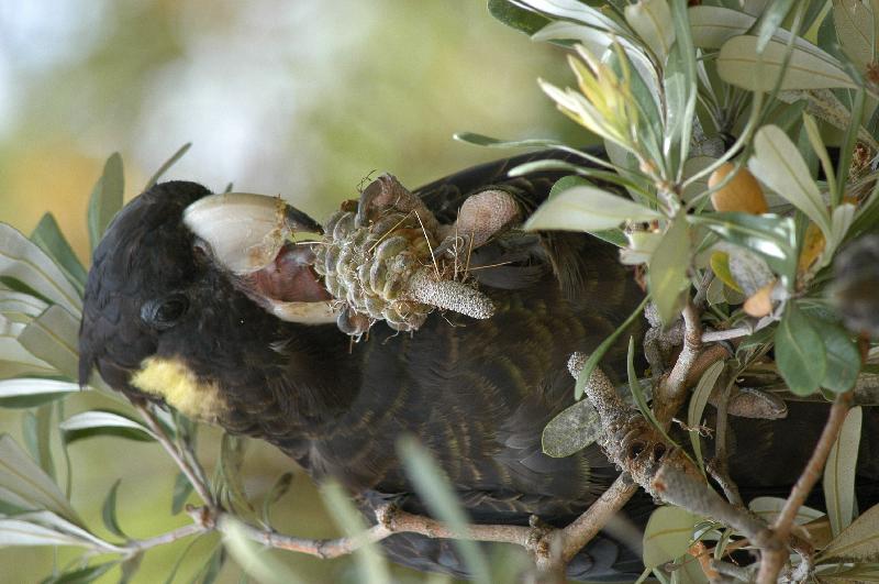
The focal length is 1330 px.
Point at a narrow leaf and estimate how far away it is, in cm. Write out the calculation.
Location: (771, 64)
Edges: (718, 58), (856, 85)
Span in the image = sqrt((856 - 718)**2 + (85 - 58)**2) = 141 px
Actual span ~ 6.8 cm
Distance = focal length * actual span / span in the image = 1330 * 6.8 / 141 = 64.1 cm
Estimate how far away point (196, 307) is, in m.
0.881
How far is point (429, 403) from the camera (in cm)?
89.4
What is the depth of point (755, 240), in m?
0.585
